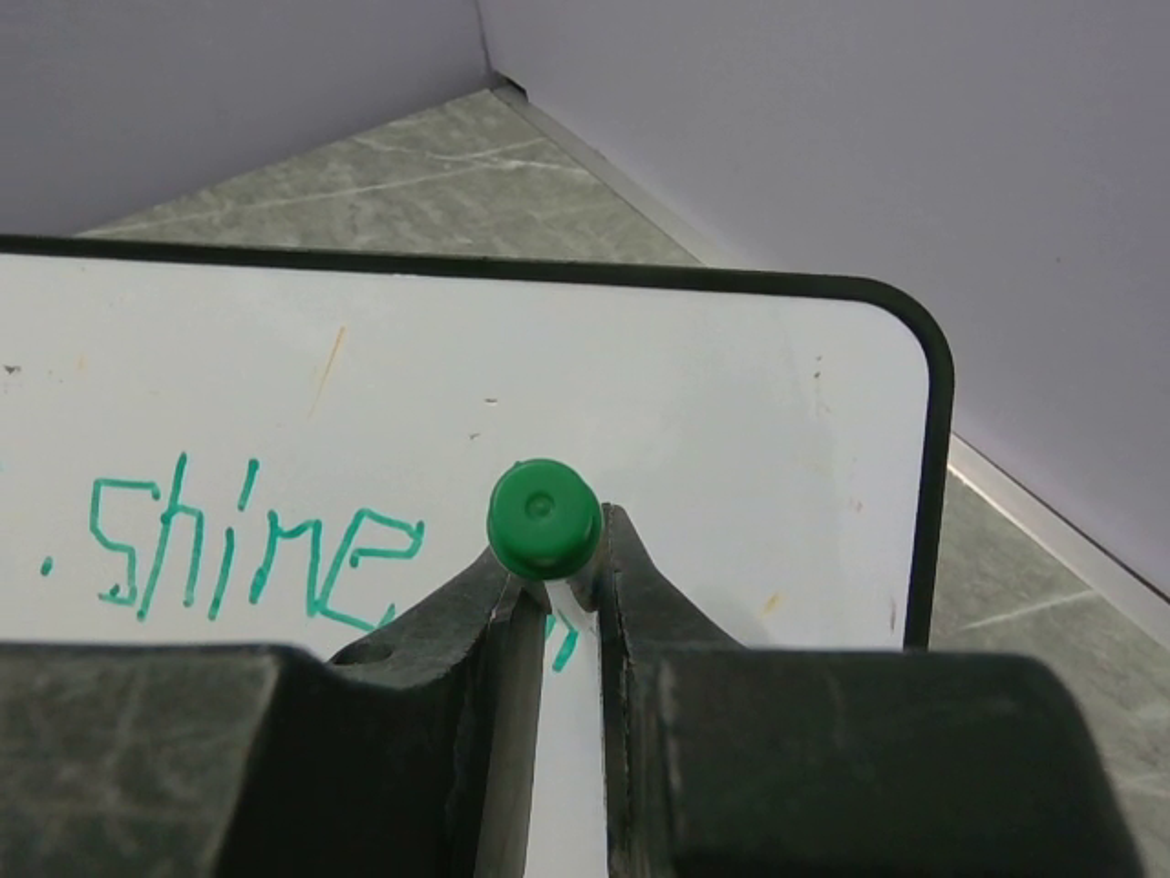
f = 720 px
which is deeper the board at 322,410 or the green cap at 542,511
The board.
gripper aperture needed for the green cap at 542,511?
0.6 inches.
